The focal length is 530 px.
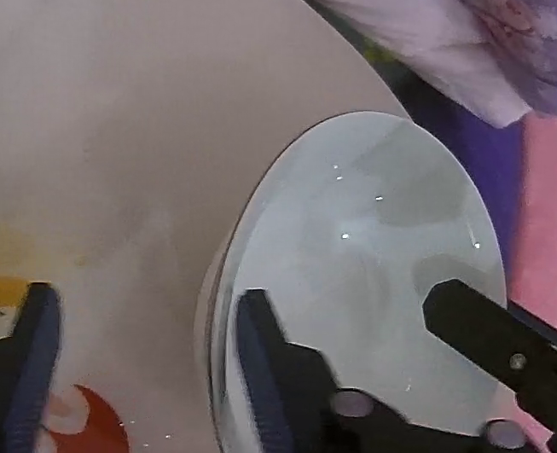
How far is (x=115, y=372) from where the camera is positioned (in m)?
0.124

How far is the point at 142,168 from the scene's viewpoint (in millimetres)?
136

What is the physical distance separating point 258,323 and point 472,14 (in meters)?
0.392

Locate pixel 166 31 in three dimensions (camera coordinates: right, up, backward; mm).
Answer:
(-31, 55, -147)

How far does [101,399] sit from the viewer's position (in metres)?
0.121

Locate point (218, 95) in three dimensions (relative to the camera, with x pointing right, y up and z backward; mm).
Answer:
(-17, 38, -154)

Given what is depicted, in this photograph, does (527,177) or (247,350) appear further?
(527,177)

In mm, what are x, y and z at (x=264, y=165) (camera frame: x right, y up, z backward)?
(-4, 18, -161)

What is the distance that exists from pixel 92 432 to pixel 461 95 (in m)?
0.445

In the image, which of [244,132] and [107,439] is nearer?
[107,439]

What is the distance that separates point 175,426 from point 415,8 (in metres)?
0.377

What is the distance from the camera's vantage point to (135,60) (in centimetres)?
13.9

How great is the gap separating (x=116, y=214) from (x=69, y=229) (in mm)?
13

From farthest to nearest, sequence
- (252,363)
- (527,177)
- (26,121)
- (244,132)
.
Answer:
(527,177)
(244,132)
(26,121)
(252,363)

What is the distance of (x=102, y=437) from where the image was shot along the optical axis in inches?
4.71

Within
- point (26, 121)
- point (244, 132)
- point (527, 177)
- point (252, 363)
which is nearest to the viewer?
point (252, 363)

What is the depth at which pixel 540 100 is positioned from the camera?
41.8cm

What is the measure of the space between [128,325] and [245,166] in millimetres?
57

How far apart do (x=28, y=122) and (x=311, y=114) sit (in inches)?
3.63

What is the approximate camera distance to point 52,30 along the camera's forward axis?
0.125 m

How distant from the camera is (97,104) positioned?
0.428 feet

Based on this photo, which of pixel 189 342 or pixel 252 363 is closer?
pixel 252 363

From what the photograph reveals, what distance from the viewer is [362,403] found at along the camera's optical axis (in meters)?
0.084
